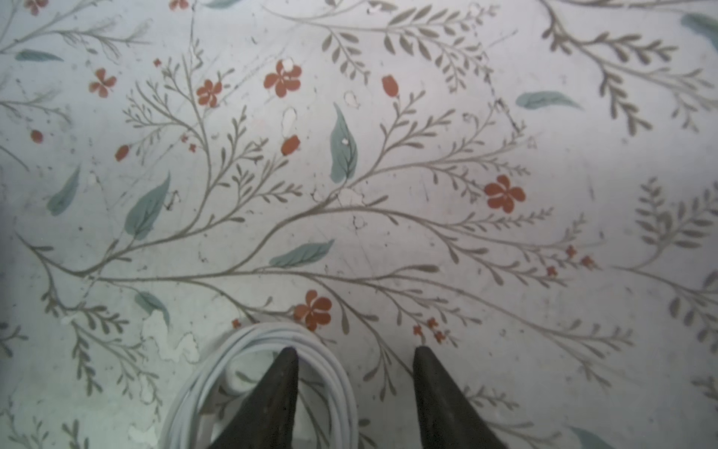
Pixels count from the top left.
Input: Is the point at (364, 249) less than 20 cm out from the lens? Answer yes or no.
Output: yes
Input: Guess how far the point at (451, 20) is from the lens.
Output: 10.8 cm
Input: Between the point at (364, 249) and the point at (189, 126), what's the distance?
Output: 9.8 cm
